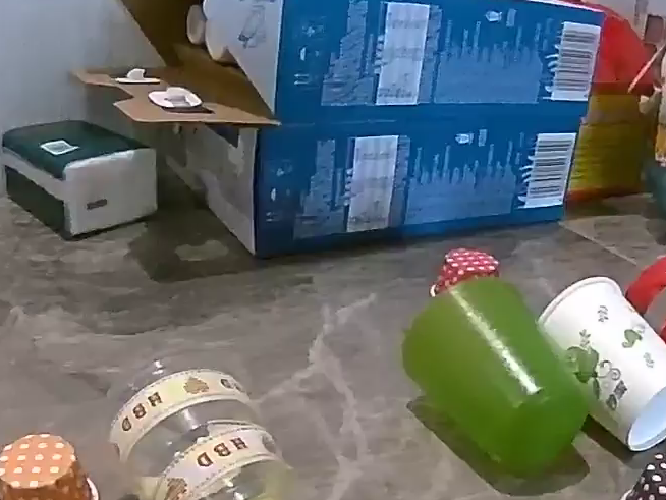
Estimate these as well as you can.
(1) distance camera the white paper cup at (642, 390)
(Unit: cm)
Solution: 37.4 cm
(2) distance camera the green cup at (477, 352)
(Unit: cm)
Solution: 36.7 cm
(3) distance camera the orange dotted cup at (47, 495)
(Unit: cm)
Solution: 29.1 cm
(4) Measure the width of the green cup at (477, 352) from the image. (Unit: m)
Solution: 0.062 m
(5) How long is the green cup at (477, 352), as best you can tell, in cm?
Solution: 10.1 cm
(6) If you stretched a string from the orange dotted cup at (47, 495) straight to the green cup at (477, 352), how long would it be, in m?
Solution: 0.209 m
